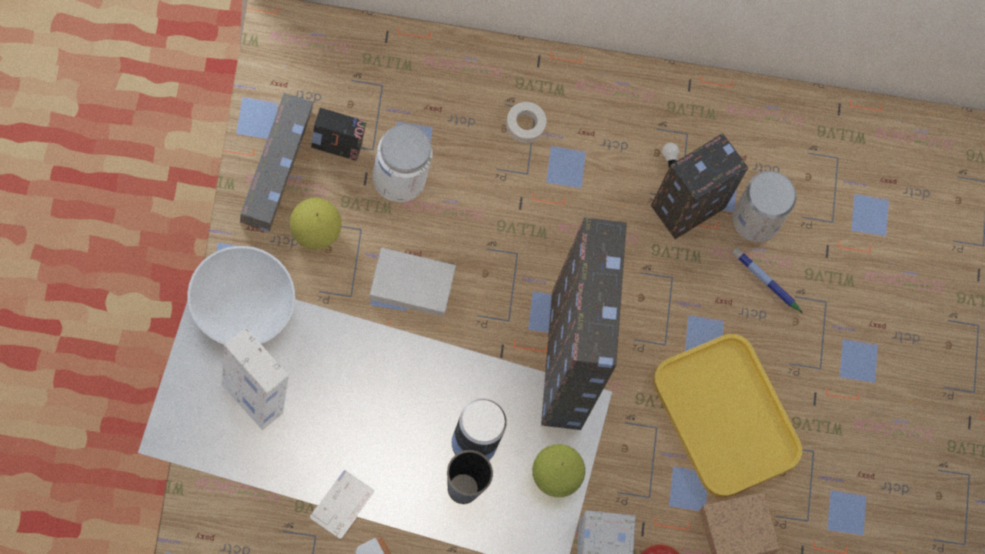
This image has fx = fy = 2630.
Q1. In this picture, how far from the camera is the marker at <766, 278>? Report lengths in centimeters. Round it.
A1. 386

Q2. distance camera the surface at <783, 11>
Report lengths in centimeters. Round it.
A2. 378

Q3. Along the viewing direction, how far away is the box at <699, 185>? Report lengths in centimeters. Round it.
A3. 373

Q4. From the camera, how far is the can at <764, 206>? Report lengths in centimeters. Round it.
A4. 379

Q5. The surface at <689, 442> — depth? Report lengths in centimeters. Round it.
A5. 378

